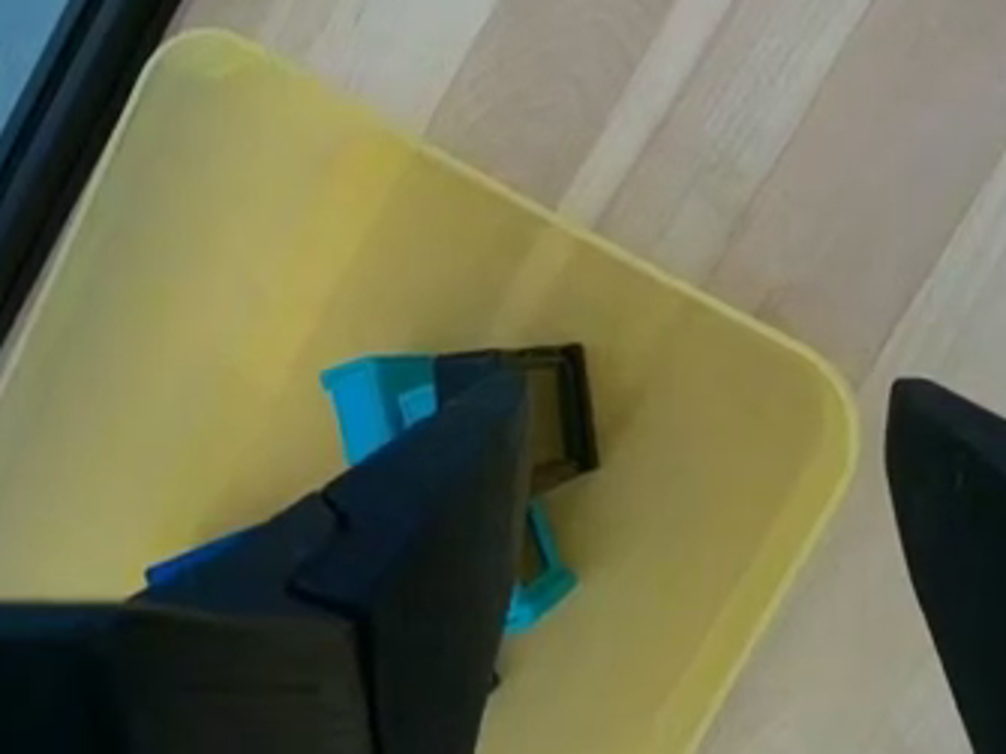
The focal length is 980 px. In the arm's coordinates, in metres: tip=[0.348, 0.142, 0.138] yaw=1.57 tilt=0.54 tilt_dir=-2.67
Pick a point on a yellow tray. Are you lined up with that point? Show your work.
Yellow tray: pixel (289, 241)
Going straight down, the gripper lands at: (808, 390)
Gap right in the picture ~ -0.153 m
Gap up in the picture ~ 0.044 m
Picture right, in the arm's axes = (cos(yaw), sin(yaw)) = (cos(1.57), sin(1.57)) = (0.001, 1.000)
Picture up, in the arm's axes = (-sin(yaw), cos(yaw)) = (-1.000, 0.001)
Move = gap right * picture right + gap up * picture up = -0.153 * (0.001, 1.000) + 0.044 * (-1.000, 0.001) = (-0.044, -0.153) m
Target = tip + move = (0.348, 0.142) + (-0.044, -0.153) = (0.304, -0.011) m
Distance to move = sqrt((-0.044)**2 + (-0.153)**2) = 0.159 m
Lined up (within 0.02 m)? 0.159 >= 0.02, so no
